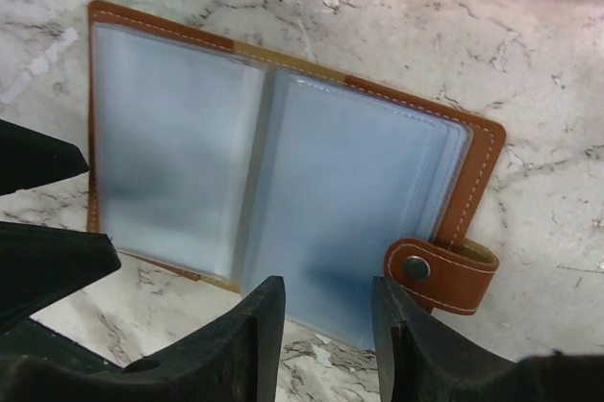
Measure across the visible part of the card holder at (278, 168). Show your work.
Actual span ~ 16.9 cm
Edges: (90, 126), (495, 256)
Apparent span = sqrt((495 - 90)**2 + (256 - 126)**2) = 425 px
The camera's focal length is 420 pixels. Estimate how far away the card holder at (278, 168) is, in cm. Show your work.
Distance = focal length * actual span / apparent span = 420 * 16.9 / 425 = 16.7 cm
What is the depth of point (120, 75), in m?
0.16
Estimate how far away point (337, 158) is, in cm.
15.0
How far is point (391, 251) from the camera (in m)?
0.14
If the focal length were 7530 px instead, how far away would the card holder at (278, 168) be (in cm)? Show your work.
Distance = focal length * actual span / apparent span = 7530 * 16.9 / 425 = 299.4 cm
